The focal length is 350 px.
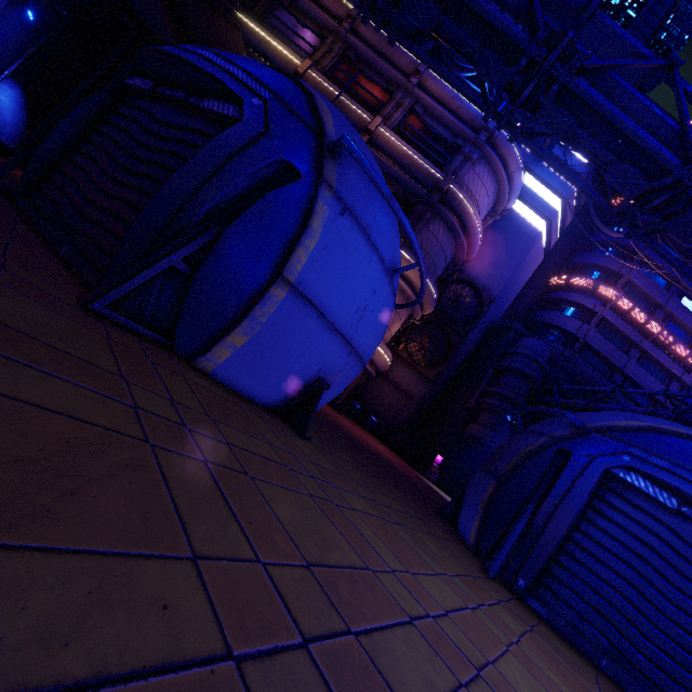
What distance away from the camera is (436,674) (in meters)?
2.09

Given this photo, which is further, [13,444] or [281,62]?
[281,62]

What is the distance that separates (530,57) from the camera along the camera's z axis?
8984 mm

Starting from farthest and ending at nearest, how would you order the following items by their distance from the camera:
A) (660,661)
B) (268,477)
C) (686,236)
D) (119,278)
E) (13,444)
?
(686,236) → (660,661) → (119,278) → (268,477) → (13,444)

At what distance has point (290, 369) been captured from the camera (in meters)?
5.41

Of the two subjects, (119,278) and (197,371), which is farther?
(197,371)

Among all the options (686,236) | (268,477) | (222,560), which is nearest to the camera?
(222,560)

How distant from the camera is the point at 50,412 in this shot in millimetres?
1738

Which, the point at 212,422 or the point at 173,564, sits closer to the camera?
the point at 173,564

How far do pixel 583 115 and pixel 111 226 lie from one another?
485 inches

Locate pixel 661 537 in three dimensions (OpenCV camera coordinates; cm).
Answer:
(572, 348, 628)

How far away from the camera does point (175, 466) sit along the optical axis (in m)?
2.12

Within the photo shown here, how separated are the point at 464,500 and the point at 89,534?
9909mm

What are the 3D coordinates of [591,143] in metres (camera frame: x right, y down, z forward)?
(6.98, -5.75, 9.81)

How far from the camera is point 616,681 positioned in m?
5.74

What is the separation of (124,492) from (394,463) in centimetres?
1448

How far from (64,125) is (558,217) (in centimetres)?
3413

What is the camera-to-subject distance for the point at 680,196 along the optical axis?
32.6 ft

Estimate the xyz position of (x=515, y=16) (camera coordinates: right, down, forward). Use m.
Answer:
(4.33, -8.43, 8.86)

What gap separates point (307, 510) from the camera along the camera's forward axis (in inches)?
118

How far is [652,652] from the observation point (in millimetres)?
5770

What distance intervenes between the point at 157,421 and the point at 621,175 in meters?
13.1

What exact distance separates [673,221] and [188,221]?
511 inches
